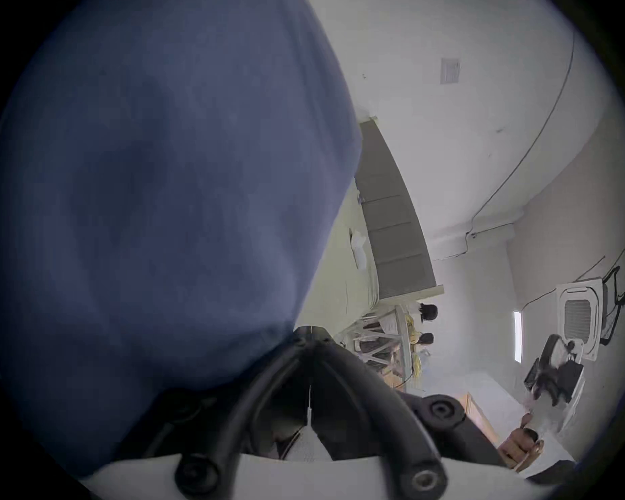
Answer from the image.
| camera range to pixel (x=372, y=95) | 3.1ft. |
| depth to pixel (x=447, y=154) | 5.0ft. |
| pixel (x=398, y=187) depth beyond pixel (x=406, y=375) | 0.9ft. |
